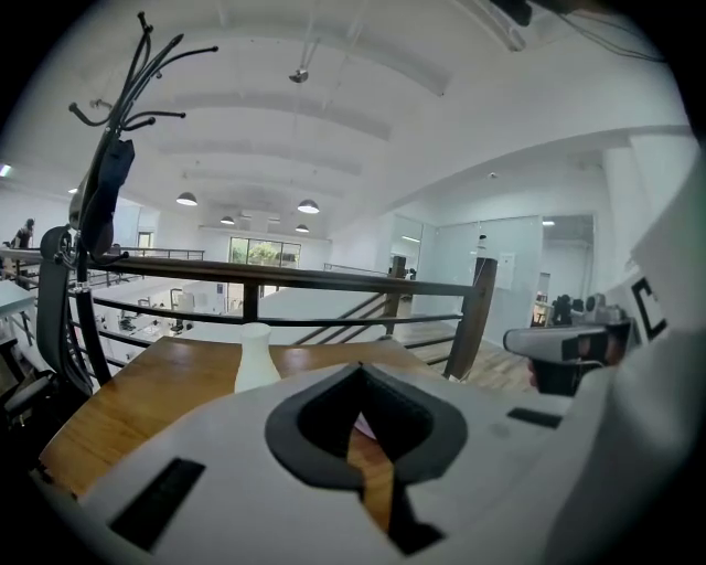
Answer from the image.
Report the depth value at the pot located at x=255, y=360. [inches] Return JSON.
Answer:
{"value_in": 10.0}
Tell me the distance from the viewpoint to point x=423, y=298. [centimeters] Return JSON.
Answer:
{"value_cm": 398.8}
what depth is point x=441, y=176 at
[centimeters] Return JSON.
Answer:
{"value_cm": 161.6}
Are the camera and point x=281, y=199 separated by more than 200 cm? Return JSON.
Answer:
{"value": true}
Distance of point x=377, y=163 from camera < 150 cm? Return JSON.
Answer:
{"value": false}
